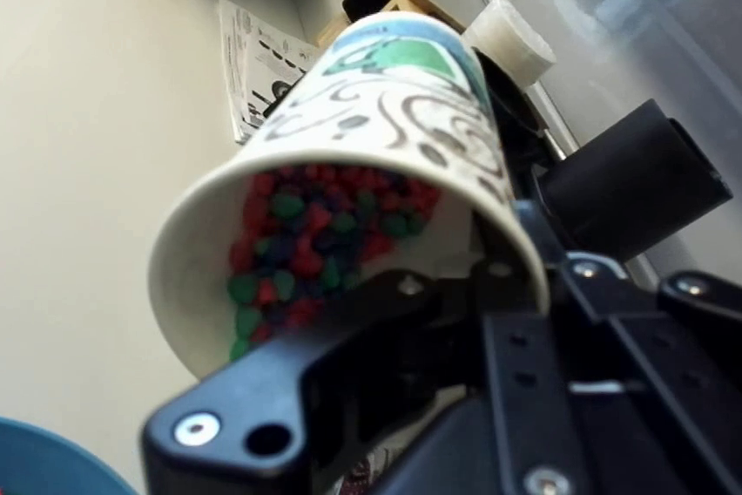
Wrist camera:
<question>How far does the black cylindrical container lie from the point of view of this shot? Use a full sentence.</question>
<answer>In camera coordinates, the black cylindrical container has a depth of 13.2 inches.</answer>
